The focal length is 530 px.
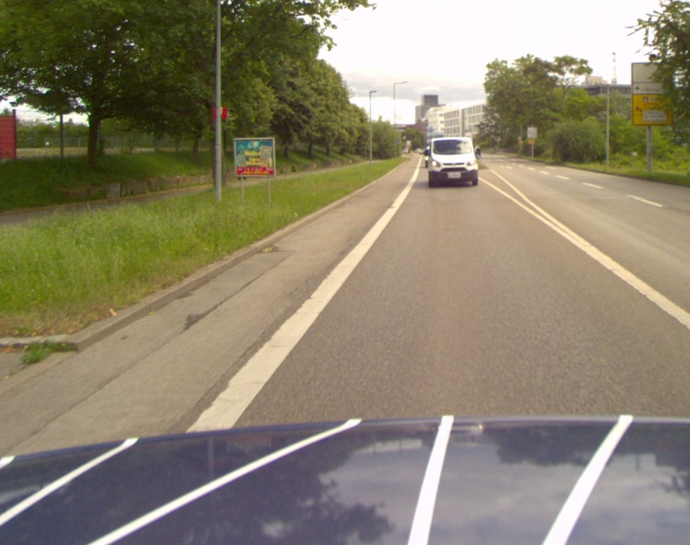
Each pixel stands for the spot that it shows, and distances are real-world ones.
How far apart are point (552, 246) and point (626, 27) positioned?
18734 millimetres

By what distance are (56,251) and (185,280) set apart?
1779mm

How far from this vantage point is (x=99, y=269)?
694 cm

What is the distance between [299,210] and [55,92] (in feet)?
49.1

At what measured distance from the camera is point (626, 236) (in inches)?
347

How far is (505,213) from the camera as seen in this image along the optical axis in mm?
12268

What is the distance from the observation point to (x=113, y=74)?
65.7 feet

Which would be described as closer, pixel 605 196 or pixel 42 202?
pixel 605 196

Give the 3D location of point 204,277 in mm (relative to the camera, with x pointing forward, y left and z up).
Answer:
(7311, 1663, -8)

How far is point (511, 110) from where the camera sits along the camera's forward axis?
219ft

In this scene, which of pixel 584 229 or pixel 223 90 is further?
pixel 223 90

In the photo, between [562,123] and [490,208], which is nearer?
[490,208]

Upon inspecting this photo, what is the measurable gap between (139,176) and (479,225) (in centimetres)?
1872

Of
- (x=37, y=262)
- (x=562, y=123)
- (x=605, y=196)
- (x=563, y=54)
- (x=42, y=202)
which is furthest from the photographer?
(x=563, y=54)

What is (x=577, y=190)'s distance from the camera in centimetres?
1738

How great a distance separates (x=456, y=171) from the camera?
20540 millimetres

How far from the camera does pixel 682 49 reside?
20.2 metres

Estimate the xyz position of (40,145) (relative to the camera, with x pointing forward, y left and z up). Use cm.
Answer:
(2274, 1153, 515)

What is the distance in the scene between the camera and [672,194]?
1598cm

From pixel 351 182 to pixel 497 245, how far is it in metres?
15.1

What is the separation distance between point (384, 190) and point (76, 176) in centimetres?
1161

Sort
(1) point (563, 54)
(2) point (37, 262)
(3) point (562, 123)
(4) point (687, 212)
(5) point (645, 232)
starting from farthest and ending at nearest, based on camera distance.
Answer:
(1) point (563, 54) > (3) point (562, 123) > (4) point (687, 212) > (5) point (645, 232) > (2) point (37, 262)

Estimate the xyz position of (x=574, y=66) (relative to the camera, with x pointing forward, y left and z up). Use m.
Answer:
(50.31, -24.63, 21.47)
